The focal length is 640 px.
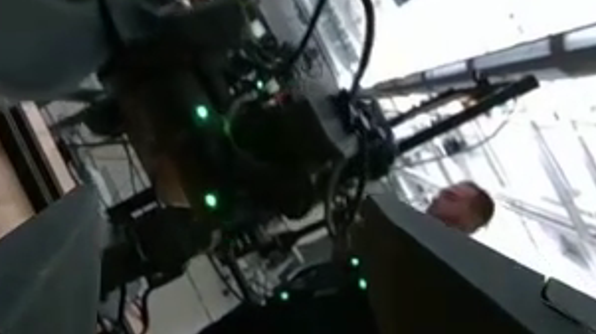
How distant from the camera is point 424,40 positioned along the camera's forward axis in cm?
522.0

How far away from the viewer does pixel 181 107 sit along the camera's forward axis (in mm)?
460

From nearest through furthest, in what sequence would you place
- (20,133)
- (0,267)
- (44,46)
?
(0,267)
(44,46)
(20,133)

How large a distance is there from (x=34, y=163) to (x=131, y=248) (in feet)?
0.594

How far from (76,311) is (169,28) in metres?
0.364

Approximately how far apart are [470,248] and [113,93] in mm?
445

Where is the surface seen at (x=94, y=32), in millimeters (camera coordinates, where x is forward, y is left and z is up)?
(464, 155, 102)

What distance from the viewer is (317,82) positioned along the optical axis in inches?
19.11

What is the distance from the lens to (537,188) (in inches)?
213.34

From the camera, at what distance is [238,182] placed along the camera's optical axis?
46.8 centimetres

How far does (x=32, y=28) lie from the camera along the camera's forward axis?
0.431 m

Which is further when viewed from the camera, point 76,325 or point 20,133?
point 20,133

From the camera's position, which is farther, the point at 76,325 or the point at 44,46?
the point at 44,46

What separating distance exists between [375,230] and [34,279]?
5.6cm

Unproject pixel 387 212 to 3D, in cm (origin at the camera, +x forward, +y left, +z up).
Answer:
(10.3, -1.3, -0.7)

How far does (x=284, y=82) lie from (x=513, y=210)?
5411 millimetres

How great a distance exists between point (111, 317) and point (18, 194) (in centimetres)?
20.0

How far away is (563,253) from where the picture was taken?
538.9 centimetres

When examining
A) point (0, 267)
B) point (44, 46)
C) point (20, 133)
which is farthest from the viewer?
point (20, 133)

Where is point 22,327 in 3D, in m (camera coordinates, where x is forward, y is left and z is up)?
(0.061, 0.027, -0.016)

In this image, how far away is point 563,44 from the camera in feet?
11.010

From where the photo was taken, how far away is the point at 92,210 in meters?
0.091

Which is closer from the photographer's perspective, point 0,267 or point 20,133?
point 0,267
